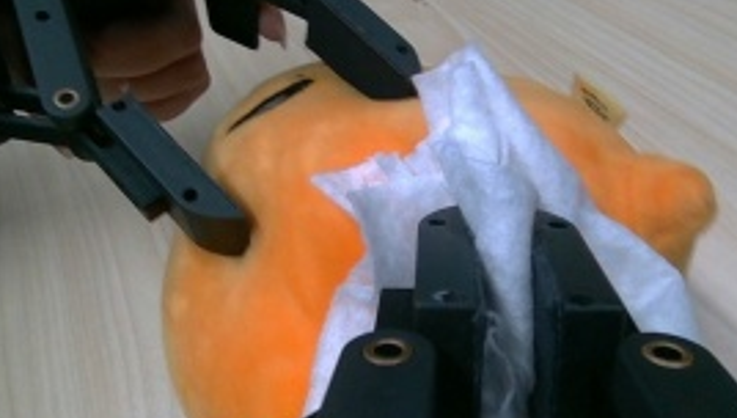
Query: I'd like to know the distance between point (204, 416) and the white wipe @ (496, 171).
Result: The straight-line distance between point (204, 416) and the white wipe @ (496, 171) is 7.4 cm.
Query: Assess if point (50, 61) is at a larger distance from the camera than point (422, 270). Reply YES or NO.
Result: YES
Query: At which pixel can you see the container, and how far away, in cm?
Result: I can't tell, because I don't see any container.
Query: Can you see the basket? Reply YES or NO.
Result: NO
Query: Give me the depth of point (114, 144).
Result: Looking through the camera, point (114, 144) is about 14.1 cm away.
